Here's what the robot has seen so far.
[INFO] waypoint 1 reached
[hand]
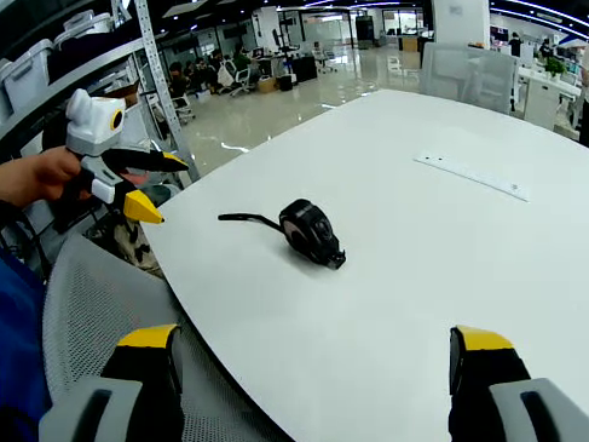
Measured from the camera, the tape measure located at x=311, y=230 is 36.1 cm away.
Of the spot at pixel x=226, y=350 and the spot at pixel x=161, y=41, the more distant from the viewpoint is the spot at pixel x=161, y=41.
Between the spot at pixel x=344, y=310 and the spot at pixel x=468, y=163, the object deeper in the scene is the spot at pixel x=468, y=163.
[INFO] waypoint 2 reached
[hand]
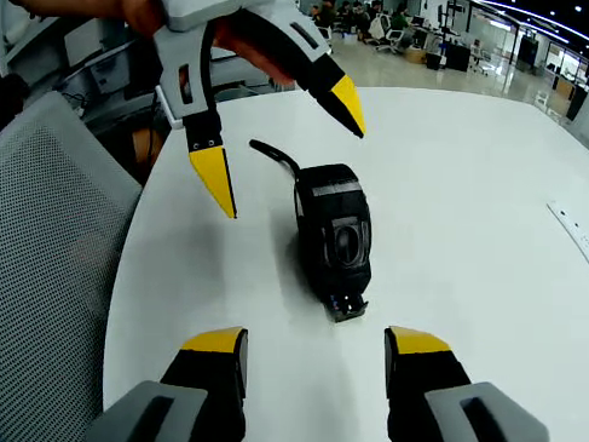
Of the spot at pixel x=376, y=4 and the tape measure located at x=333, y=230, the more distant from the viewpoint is the spot at pixel x=376, y=4.
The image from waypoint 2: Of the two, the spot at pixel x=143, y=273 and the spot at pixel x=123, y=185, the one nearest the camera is the spot at pixel x=143, y=273.
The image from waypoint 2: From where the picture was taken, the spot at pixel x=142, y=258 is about 23.3 cm away.
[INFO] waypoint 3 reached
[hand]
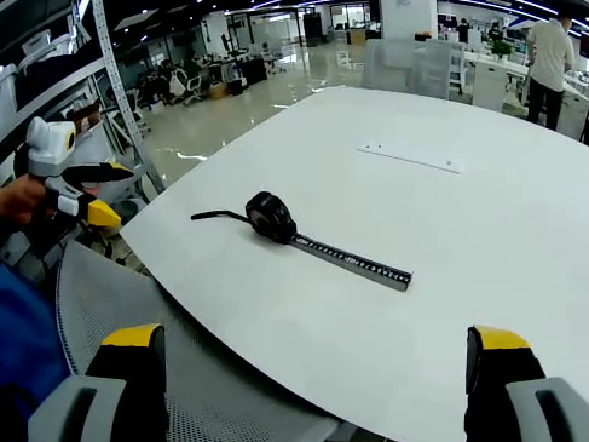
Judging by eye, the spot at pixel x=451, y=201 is 47.3 cm from the camera.
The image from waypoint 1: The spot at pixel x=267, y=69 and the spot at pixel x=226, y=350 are 568.3 cm apart.
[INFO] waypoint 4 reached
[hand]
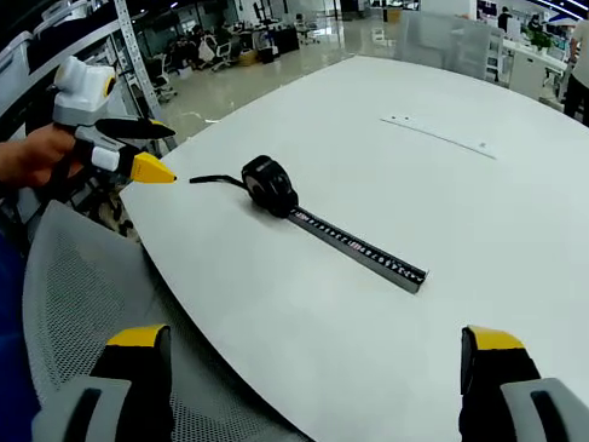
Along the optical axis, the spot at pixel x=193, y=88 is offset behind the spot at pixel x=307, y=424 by 397.1 cm.
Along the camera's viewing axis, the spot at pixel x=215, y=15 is 464.7 cm out.
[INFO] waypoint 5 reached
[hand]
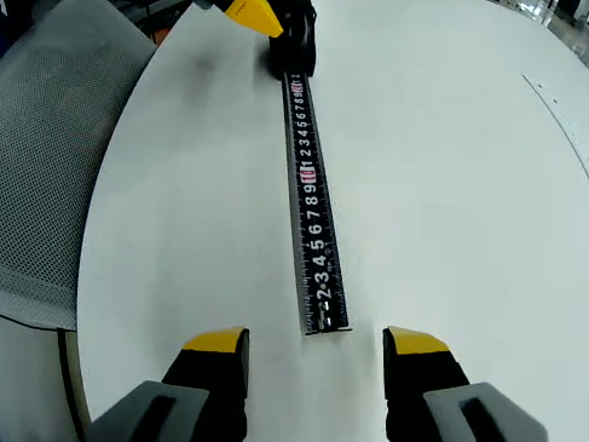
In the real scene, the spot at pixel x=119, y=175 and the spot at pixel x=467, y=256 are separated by 31.0 cm, point to point.
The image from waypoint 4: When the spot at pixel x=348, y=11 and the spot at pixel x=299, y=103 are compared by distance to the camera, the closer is the spot at pixel x=299, y=103.
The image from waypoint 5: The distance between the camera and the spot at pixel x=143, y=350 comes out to 14.8 cm.
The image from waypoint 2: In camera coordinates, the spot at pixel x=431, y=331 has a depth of 17.0 cm.
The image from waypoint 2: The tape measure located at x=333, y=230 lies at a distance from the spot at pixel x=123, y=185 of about 30.1 cm.
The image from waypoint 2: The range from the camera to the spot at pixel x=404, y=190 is 28.1 cm.
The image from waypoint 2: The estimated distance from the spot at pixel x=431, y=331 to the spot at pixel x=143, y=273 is 26.6 cm.
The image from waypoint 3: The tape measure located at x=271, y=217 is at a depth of 44.7 cm.
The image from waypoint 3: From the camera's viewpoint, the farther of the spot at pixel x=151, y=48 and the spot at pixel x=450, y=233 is the spot at pixel x=151, y=48.
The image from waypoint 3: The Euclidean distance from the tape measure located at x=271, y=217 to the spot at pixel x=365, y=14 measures 691.9 cm.
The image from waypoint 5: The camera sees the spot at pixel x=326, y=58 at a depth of 24.3 cm.
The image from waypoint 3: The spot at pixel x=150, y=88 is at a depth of 490.7 cm.
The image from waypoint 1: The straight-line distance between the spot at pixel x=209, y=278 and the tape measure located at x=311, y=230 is 19.3 cm.
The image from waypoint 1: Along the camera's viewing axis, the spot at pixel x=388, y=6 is 452.8 cm out.
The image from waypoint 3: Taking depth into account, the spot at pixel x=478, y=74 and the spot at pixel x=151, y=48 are 708.6 cm apart.
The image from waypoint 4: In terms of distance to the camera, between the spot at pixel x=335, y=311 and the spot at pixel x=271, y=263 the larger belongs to the spot at pixel x=271, y=263.
